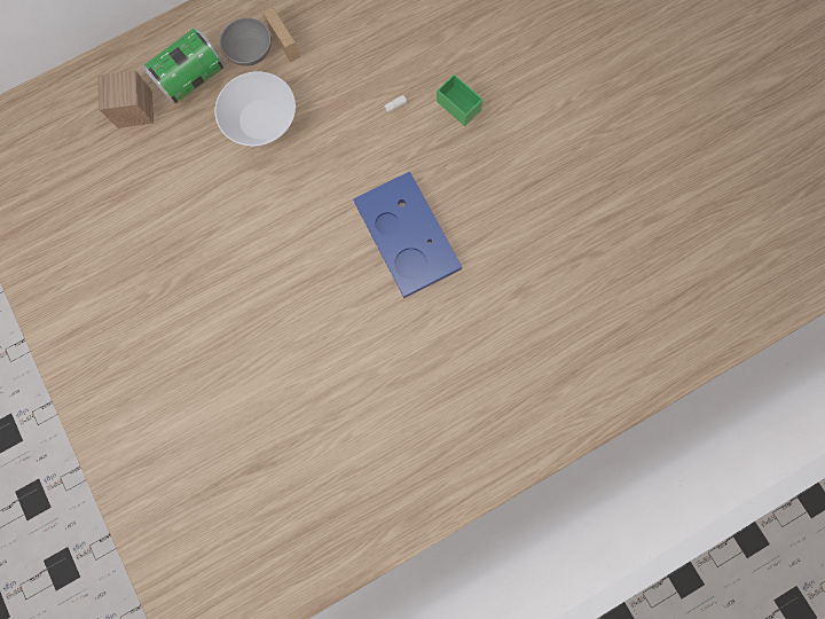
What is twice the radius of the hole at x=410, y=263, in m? 0.05 m.
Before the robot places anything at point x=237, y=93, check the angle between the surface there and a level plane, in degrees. 52 deg.
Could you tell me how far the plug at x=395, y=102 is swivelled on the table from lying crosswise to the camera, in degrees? 29 deg.
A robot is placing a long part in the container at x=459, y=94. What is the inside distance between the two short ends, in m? 0.06 m.
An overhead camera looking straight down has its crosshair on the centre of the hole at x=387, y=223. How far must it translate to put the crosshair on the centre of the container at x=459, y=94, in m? 0.24 m.
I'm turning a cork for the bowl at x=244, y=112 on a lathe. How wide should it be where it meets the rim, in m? 0.13 m.
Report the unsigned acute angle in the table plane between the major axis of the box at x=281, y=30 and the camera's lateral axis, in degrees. 58 deg.
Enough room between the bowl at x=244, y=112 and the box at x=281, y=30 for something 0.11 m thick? No.
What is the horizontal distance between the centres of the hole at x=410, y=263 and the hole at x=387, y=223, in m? 0.08 m.
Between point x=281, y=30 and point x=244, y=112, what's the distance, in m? 0.15 m.
